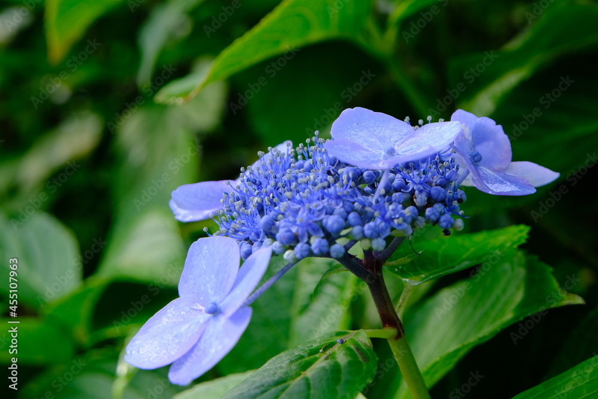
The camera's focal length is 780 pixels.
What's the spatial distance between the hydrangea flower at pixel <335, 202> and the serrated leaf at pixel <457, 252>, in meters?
Approximately 0.054 m.

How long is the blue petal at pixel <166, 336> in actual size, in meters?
around 0.022 m

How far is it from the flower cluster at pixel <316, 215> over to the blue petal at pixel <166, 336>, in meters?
Close to 0.049 m.

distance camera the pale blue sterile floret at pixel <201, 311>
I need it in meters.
0.198 m, roughly.

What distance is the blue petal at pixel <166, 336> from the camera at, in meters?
Estimated at 0.196 m.

